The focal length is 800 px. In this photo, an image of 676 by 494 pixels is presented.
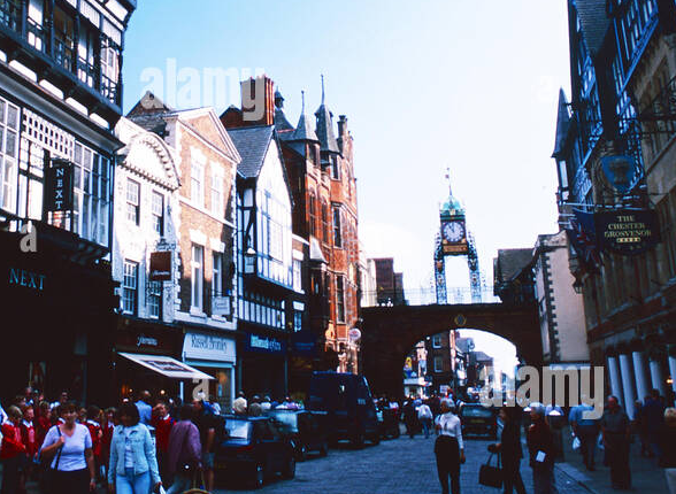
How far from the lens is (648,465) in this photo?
2491cm

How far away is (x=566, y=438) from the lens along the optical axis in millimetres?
34926

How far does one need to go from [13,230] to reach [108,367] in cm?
719

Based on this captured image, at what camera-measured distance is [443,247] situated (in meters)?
63.0

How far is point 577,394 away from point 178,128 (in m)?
23.1

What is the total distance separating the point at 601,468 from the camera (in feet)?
83.9

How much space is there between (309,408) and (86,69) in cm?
1645

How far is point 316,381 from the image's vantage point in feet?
109

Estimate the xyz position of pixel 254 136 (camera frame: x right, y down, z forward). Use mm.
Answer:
(-4690, -6162, 43920)

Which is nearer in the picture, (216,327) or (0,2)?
(0,2)

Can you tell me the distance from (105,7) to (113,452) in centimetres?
1782

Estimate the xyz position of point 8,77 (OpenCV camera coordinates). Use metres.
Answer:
(-7.89, -4.02, 17.88)

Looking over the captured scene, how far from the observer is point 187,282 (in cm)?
3275

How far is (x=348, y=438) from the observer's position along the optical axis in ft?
107

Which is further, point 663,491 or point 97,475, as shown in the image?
point 663,491

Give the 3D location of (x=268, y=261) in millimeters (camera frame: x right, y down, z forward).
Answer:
(-3801, 714, 42607)

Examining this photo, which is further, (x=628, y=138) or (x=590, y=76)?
(x=590, y=76)

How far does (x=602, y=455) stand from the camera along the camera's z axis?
30830 mm

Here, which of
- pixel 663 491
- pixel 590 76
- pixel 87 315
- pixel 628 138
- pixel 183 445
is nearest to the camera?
pixel 183 445

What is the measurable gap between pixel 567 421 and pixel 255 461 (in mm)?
21510

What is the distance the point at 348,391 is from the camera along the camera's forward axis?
108 feet

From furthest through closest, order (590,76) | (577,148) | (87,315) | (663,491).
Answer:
(577,148), (590,76), (87,315), (663,491)

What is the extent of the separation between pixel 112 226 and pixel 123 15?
686 cm
